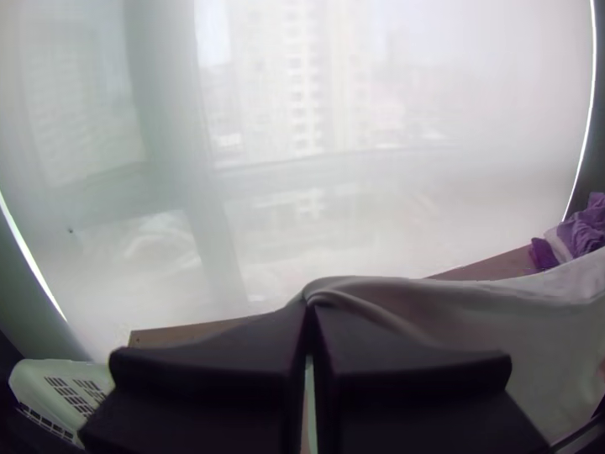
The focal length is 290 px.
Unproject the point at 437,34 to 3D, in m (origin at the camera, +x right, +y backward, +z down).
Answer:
(0.310, -0.511, -0.449)

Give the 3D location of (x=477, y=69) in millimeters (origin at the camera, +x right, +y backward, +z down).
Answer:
(444, -560, -406)

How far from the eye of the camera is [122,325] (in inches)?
28.09

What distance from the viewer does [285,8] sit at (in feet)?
1.455

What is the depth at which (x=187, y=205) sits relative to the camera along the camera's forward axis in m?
0.607

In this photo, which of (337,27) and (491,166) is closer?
(337,27)

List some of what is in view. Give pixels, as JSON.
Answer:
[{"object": "basket", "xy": [39, 382]}]

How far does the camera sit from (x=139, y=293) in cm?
67.7

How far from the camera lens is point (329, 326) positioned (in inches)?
2.76

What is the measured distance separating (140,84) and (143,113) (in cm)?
6.1

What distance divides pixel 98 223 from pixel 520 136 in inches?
46.56

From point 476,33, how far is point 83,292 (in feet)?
4.105

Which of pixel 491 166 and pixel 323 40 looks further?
pixel 491 166

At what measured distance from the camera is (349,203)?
0.698 metres

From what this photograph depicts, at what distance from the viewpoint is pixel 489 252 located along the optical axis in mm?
870

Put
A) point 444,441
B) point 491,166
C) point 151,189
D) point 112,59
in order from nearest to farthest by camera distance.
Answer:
point 444,441 < point 112,59 < point 151,189 < point 491,166

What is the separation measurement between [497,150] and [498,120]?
0.300 feet

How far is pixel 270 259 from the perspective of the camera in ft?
2.373
